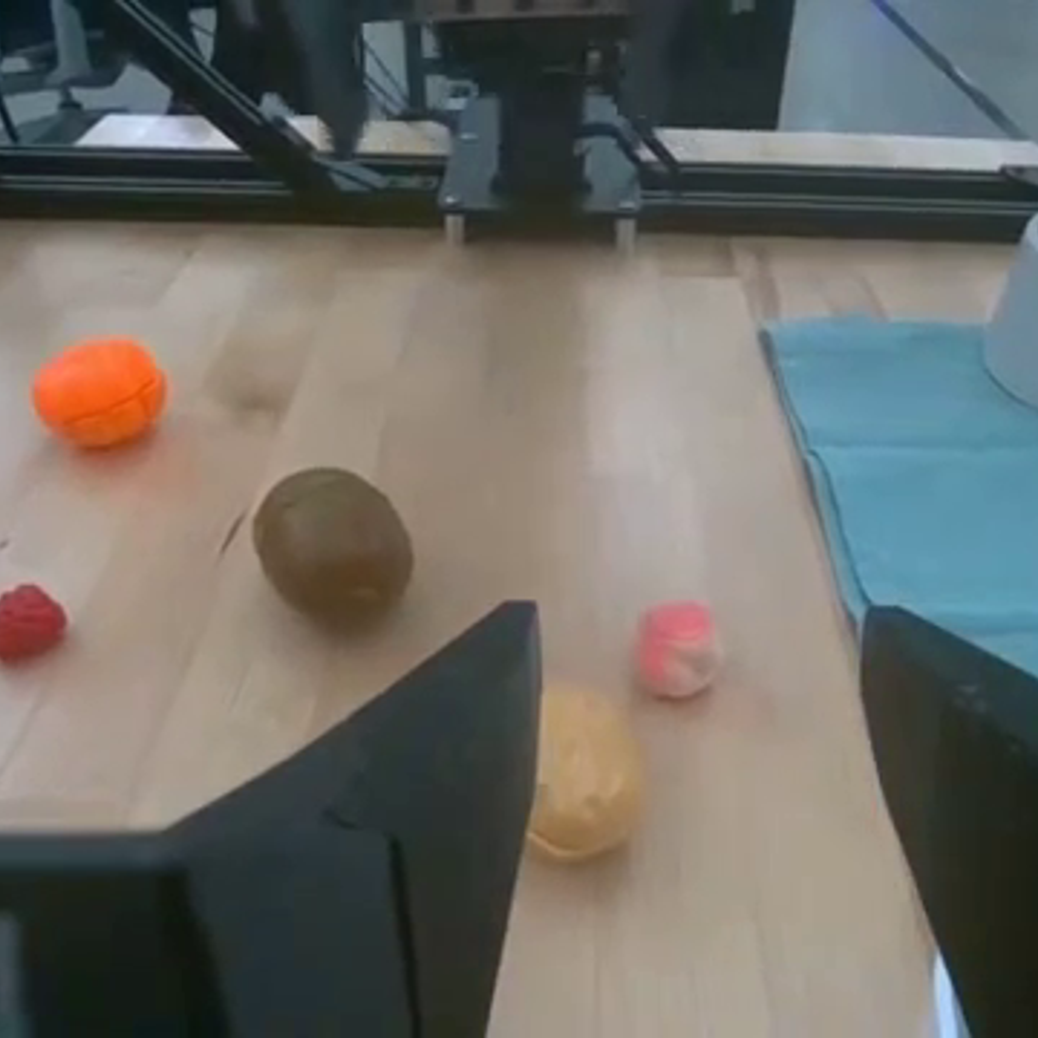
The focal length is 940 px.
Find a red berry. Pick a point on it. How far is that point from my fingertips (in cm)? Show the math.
Where the fingertips would meet: pixel (704, 673), depth ≈ 10.9 cm
Red berry: pixel (24, 630), depth ≈ 32.4 cm
Forward = object depth - fingertip depth = 32.4 - 10.9 = 21.5 cm
Right of the fingertips ≈ -21.5 cm
Down from the fingertips ≈ 2.2 cm
Straight-line distance = √(forward² + right² + down²) = √(21.5² + (-21.5)² + 2.2²) = 30.5 cm
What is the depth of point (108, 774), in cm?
29.8
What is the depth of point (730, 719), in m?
0.325
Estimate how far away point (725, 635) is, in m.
0.354
